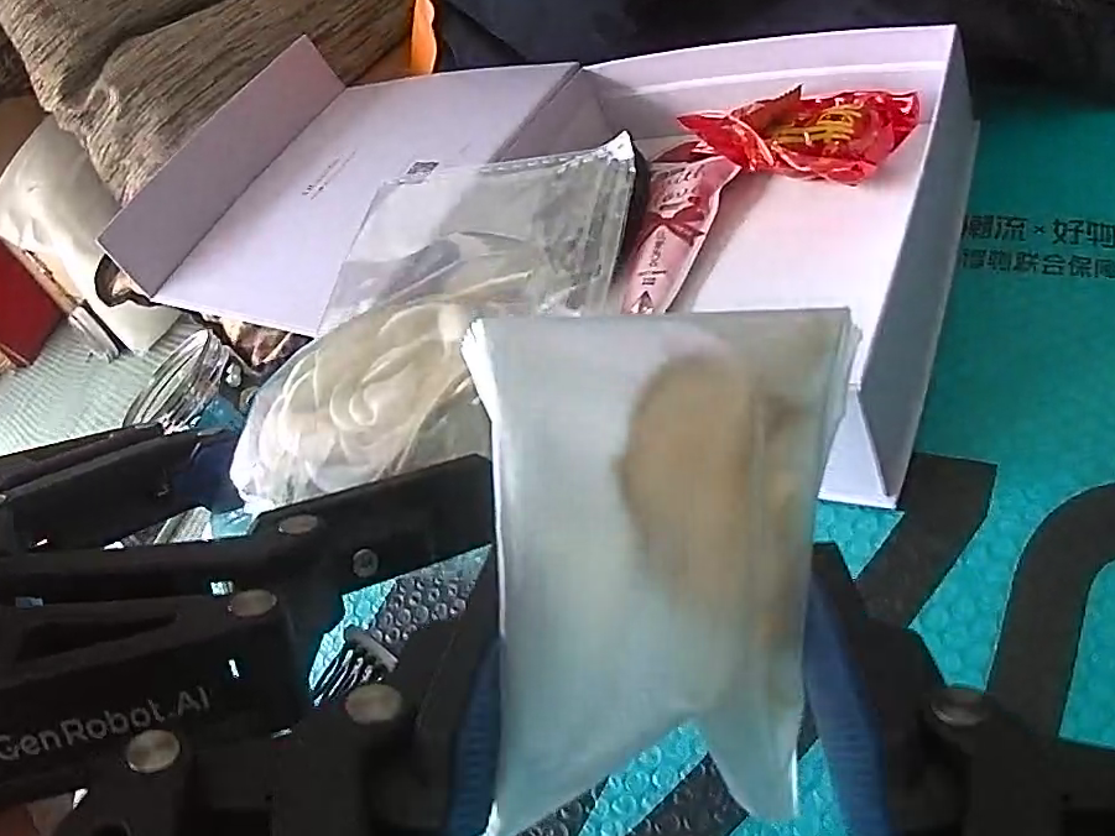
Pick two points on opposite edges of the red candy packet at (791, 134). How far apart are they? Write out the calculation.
Physical size ≈ 10.1 cm
Edge pixels: (690, 132), (904, 138)
Apparent size = √((904 - 690)² + (138 - 132)²) = 214 px
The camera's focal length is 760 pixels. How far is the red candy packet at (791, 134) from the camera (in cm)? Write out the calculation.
Distance from the camera = focal length · physical size / apparent size = 760 · 10.1 / 214 = 35.9 cm
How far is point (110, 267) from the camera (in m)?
0.516
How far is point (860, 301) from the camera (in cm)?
30.2
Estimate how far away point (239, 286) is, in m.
0.379
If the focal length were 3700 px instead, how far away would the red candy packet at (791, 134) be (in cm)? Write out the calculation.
Distance from the camera = focal length · physical size / apparent size = 3700 · 10.1 / 214 = 174.6 cm
